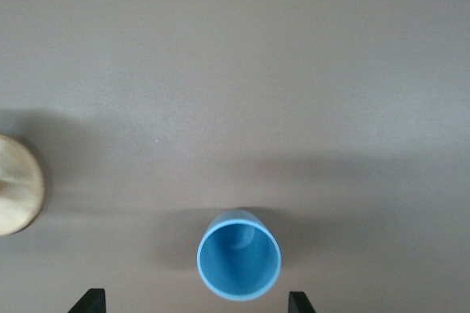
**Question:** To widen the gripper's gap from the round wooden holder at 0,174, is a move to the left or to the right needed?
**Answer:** right

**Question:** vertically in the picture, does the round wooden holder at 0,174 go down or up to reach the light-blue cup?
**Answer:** down

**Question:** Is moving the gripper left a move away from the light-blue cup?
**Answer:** yes

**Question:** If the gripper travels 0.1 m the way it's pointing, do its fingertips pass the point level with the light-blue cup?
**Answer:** no

